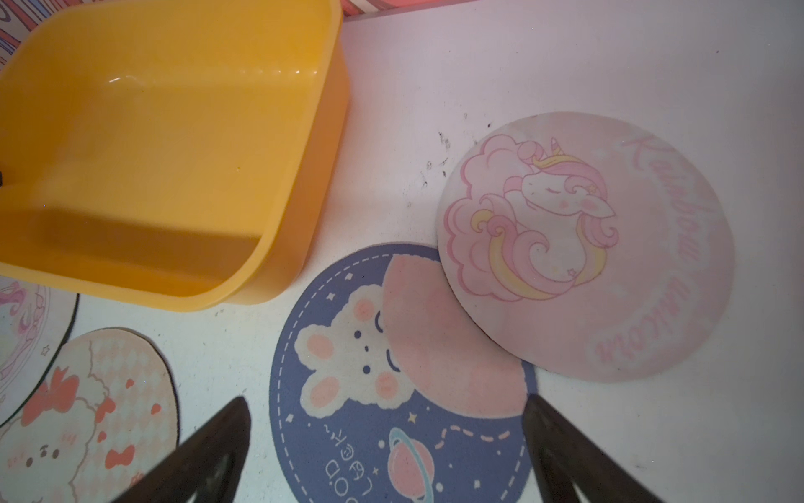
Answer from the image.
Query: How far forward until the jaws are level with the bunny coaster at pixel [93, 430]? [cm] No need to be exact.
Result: roughly 7 centimetres
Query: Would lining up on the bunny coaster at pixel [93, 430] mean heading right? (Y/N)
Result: N
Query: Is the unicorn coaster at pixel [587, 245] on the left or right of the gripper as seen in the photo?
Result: right
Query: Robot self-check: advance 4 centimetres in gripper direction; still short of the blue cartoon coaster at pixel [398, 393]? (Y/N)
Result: Y
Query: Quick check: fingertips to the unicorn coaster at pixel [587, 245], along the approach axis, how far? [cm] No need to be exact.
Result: roughly 11 centimetres
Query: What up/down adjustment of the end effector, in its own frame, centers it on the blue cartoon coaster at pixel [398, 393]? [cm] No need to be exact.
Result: 7 centimetres down
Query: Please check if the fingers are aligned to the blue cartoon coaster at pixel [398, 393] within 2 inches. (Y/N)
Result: N
